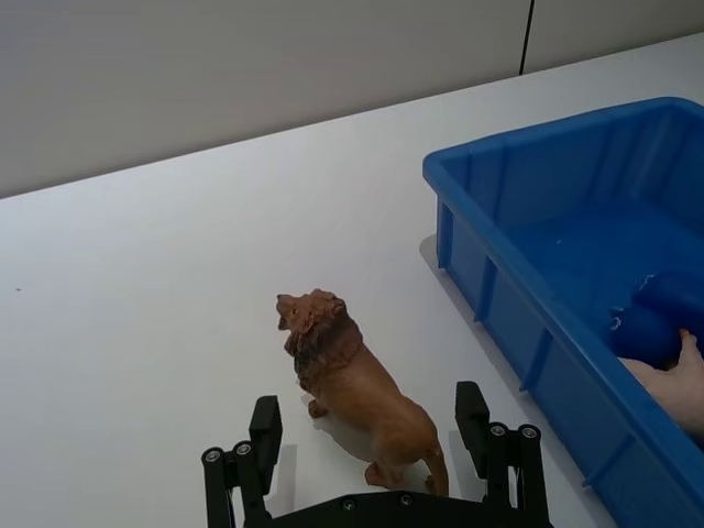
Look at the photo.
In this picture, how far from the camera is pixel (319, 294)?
Approximately 16.8 cm
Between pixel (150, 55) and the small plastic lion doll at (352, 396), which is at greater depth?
Pixel (150, 55)
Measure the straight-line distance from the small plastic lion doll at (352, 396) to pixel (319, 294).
Approximately 4.0 cm
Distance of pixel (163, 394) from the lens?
Approximately 22.5 cm
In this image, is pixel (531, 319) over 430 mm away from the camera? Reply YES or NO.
NO
